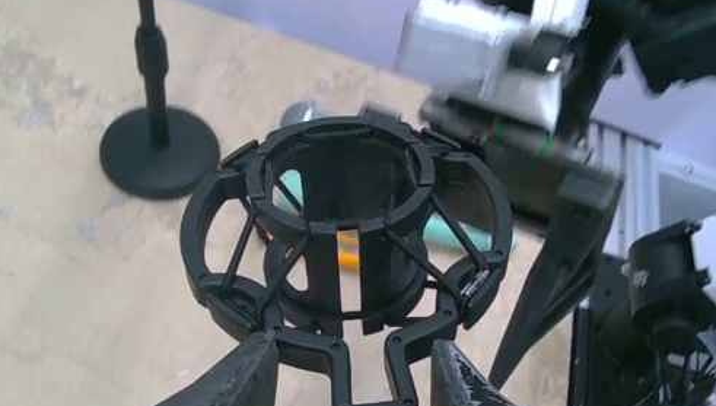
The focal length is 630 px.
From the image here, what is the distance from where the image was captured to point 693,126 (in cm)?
73.8

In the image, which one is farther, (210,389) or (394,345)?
(394,345)

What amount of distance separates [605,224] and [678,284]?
24.7cm

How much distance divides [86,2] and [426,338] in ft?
2.325

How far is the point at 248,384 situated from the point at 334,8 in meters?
0.693

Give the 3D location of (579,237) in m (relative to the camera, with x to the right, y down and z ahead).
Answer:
(0.096, 0.015, 0.265)

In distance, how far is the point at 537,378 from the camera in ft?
1.816

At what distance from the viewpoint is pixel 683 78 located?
0.299 m

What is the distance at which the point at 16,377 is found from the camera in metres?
0.473

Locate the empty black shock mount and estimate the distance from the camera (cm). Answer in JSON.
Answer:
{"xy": [352, 234], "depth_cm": 16.4}

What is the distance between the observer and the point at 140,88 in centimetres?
66.6

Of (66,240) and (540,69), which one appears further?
(66,240)

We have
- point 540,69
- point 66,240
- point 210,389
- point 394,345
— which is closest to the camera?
point 210,389

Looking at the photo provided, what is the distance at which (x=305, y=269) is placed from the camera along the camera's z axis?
17.2 centimetres

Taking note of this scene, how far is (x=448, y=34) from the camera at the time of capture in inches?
9.03

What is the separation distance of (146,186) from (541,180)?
41.5cm

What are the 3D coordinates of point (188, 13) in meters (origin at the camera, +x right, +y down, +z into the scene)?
(-0.194, -0.216, 0.749)

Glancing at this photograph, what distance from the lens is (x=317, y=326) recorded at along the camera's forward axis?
0.164 metres
